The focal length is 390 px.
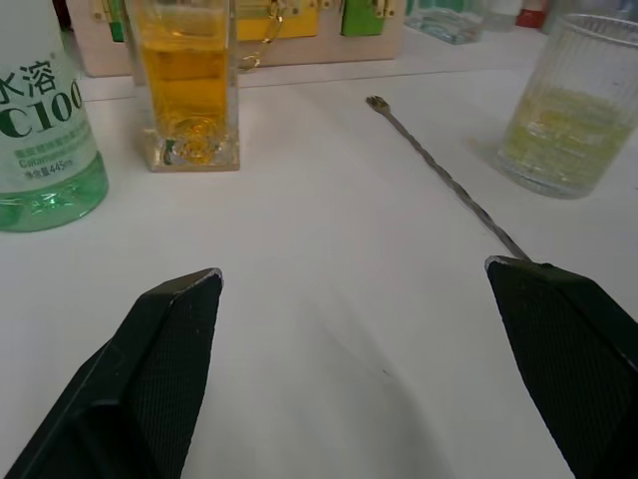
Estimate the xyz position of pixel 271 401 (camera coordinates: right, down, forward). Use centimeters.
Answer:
(-1.7, 5.8, 14.0)

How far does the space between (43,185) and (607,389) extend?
8.44 inches

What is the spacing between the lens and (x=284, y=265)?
0.627 ft

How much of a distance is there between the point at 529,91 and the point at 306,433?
0.775 ft

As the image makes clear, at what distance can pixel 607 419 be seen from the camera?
6.2 cm

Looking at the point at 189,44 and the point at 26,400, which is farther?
the point at 189,44

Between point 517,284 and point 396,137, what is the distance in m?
0.23

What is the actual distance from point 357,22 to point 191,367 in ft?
1.27

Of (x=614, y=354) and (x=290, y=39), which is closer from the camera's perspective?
(x=614, y=354)

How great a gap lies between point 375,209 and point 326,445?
0.450 ft

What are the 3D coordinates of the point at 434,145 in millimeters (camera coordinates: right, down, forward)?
(88, -72, 299)

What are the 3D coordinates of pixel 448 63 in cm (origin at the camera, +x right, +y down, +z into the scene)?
(14.8, -20.1, 44.6)

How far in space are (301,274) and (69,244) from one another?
4.47 inches

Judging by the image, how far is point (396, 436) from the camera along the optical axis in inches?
5.27

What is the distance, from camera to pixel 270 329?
16.3 cm

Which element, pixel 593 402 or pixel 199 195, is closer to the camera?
pixel 593 402

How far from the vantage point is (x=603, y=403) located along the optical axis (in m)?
0.06

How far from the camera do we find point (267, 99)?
0.33m

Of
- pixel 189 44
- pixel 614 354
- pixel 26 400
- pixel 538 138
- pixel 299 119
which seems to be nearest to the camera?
pixel 614 354

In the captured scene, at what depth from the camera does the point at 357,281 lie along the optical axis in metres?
0.19

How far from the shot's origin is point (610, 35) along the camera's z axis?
0.803ft

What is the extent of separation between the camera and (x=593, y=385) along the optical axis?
0.212 ft

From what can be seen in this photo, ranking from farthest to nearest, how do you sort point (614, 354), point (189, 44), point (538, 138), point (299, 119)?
point (299, 119) > point (538, 138) > point (189, 44) > point (614, 354)
